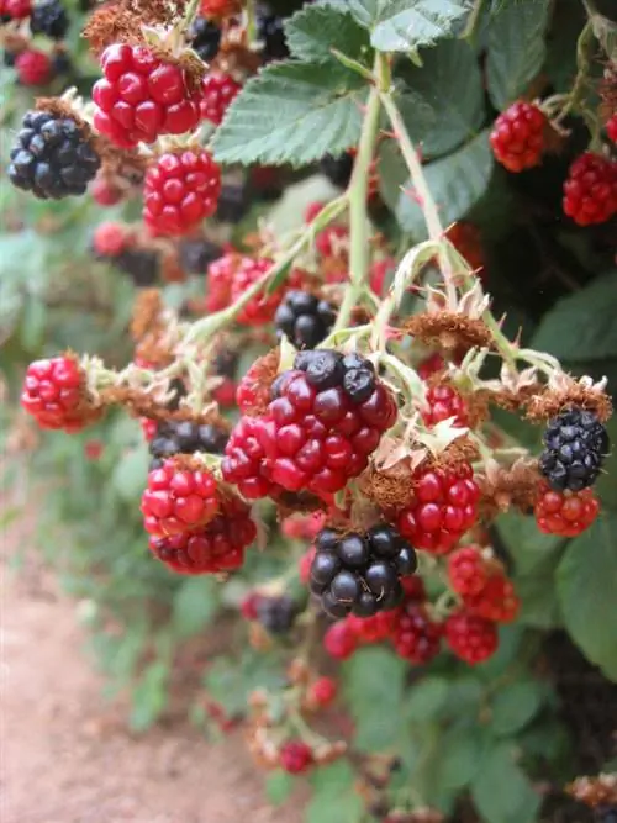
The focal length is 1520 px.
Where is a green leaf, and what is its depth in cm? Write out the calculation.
Pixel: (293, 115)
Opposite edges: (214, 143), (365, 89)
Size in the image = sqrt((365 - 214)^2 + (143 - 89)^2) = 160 px
Physical size: about 3.0 cm
Distance from the camera = focal length * physical size / size in the image = 1520 * 3.0 / 160 = 28.5 cm
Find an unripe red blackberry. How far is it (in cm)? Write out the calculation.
Pixel: (142, 96)
Opposite edges: (103, 77), (196, 124)
Size in the image = sqrt((196 - 103)^2 + (124 - 77)^2) = 104 px
Physical size: about 1.8 cm
Distance from the camera = focal length * physical size / size in the image = 1520 * 1.8 / 104 = 26.3 cm
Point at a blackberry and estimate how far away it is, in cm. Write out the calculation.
Pixel: (360, 570)
Opposite edges: (311, 586), (415, 553)
Size in the image = sqrt((415 - 311)^2 + (586 - 553)^2) = 109 px
Physical size: about 1.8 cm
Distance from the camera = focal length * physical size / size in the image = 1520 * 1.8 / 109 = 25.1 cm
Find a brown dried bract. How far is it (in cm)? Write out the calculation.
Pixel: (448, 331)
Opposite edges: (404, 323), (491, 338)
Size in the image = sqrt((491 - 404)^2 + (338 - 323)^2) = 88 px
Physical size: about 1.5 cm
Distance from the camera = focal length * physical size / size in the image = 1520 * 1.5 / 88 = 25.9 cm
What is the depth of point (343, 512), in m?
0.254
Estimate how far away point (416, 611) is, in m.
0.355
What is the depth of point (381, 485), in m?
0.240
